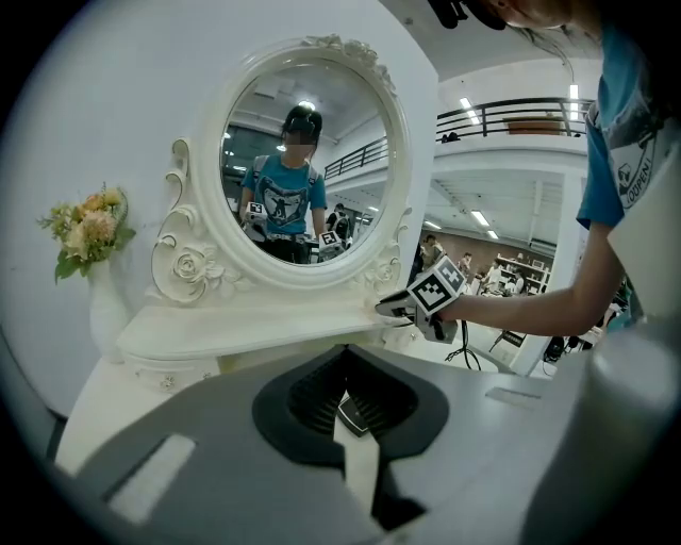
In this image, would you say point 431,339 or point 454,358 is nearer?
point 431,339

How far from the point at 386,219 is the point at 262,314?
1.376ft

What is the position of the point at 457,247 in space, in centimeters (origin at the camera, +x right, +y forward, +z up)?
(344.4, 424.3, 67.5)

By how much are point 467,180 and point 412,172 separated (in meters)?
2.889

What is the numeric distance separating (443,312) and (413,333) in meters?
0.205

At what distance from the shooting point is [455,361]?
39.4 centimetres

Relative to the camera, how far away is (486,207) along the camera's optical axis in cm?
288.1

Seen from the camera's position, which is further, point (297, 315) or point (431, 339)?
point (297, 315)

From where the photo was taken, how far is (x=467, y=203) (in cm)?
313.9

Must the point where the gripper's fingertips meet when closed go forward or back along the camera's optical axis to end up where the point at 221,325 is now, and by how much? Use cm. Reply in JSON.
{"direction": "forward", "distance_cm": 13.9}

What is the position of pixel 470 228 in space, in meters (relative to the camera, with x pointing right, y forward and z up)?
(3.611, 3.767, 1.174)

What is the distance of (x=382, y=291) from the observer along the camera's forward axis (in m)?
0.532

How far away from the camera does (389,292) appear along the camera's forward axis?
1.815 ft

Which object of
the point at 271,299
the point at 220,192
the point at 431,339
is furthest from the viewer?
the point at 271,299

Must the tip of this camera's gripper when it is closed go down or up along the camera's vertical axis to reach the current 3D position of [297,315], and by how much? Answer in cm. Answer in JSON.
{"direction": "down", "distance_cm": 5.0}

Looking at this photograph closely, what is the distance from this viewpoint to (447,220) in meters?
3.849

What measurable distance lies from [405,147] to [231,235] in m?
0.523

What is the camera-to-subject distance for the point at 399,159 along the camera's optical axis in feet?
1.385

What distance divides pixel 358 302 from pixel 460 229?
502.1 centimetres

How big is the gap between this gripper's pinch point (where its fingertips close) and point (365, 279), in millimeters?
377

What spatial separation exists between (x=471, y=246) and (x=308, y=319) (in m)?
5.491

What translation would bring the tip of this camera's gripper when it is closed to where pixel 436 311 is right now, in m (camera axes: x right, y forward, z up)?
(0.168, 0.162, -0.025)

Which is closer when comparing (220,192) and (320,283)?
(220,192)

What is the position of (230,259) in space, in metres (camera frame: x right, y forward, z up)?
(-0.220, 0.277, 0.021)

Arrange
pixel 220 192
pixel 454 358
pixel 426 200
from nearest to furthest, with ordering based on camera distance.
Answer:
pixel 220 192
pixel 454 358
pixel 426 200

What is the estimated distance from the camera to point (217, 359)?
0.658 ft

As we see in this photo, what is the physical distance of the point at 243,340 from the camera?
0.764 feet
